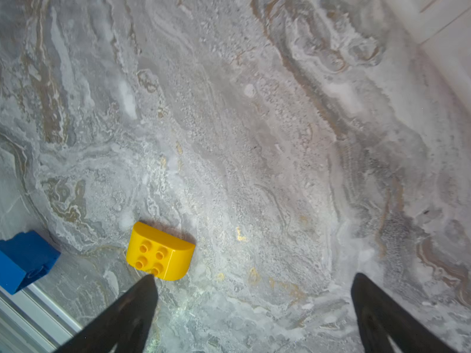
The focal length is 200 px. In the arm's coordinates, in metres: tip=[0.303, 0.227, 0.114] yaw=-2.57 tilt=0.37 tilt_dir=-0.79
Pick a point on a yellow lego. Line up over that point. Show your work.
Yellow lego: at (159, 254)
Going straight down, the gripper lands at: (258, 217)
Error right in the image ≈ -0.090 m
Error up in the image ≈ -0.030 m
Image right, in the arm's axes = (cos(yaw), sin(yaw)) = (cos(-2.57), sin(-2.57)) = (-0.841, -0.541)
Image up, in the arm's axes = (-sin(yaw), cos(yaw)) = (0.541, -0.841)
Move = error right × image right + error up × image up = -0.090 × (-0.841, -0.541) + (-0.030) × (0.541, -0.841) = (0.059, 0.074) m
Target = tip + move = (0.303, 0.227) + (0.059, 0.074) = (0.362, 0.301) m
Distance to move = √(0.059² + 0.074²) = 0.095 m
Lined up to begin with (within 0.02 m)? 0.095 ≥ 0.02, so no
